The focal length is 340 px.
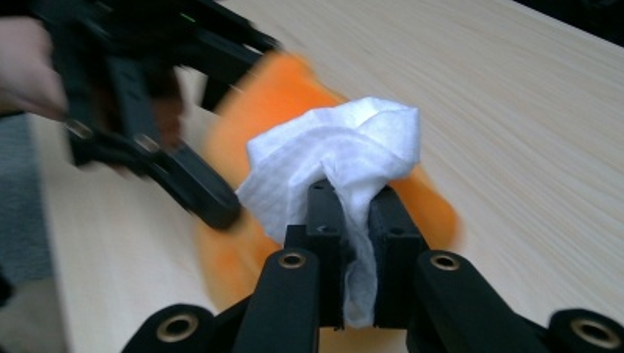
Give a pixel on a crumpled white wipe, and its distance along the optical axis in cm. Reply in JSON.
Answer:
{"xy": [336, 160], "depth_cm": 9.3}

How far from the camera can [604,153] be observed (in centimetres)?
28.6

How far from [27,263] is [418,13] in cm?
117.0

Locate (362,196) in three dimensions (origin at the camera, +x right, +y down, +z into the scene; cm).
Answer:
(1.4, 0.5, 9.1)

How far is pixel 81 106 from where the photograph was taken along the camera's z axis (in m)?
0.133

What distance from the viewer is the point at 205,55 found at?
0.582 ft

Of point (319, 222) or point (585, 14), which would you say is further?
point (585, 14)

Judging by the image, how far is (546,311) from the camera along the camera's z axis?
20.4 cm

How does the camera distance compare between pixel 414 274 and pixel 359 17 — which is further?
pixel 359 17

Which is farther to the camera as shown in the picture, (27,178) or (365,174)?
(27,178)

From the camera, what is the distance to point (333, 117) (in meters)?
0.105

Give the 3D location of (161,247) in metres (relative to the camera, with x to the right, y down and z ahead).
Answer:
(-0.106, 0.050, 0.238)

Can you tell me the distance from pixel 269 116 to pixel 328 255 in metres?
0.072

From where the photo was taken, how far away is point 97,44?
0.481ft

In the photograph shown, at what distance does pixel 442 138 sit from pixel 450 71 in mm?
108

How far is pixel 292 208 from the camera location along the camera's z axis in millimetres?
96

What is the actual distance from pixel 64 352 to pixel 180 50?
0.843ft

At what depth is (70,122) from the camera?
12.9 centimetres
